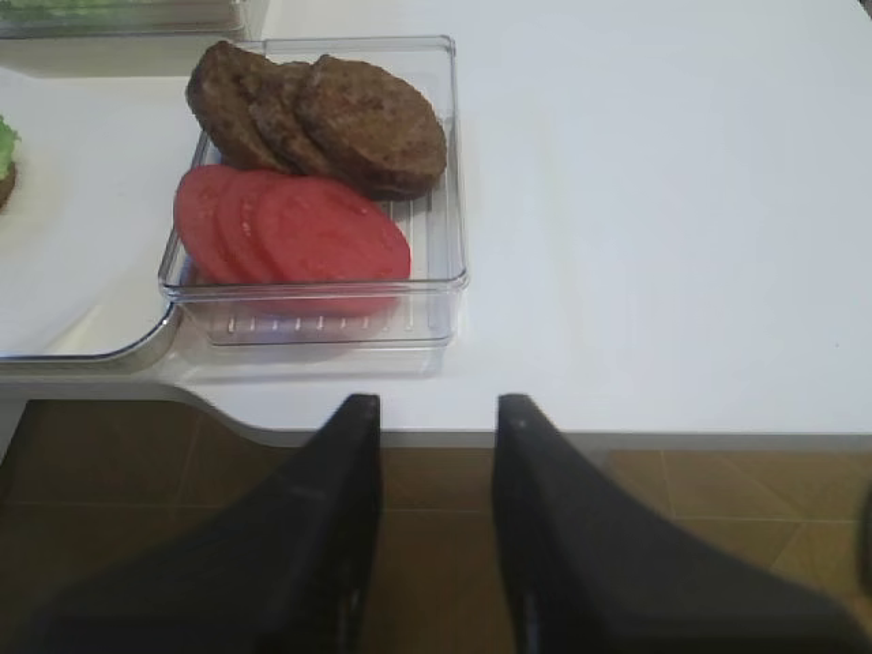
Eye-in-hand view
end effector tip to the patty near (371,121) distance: 28cm.
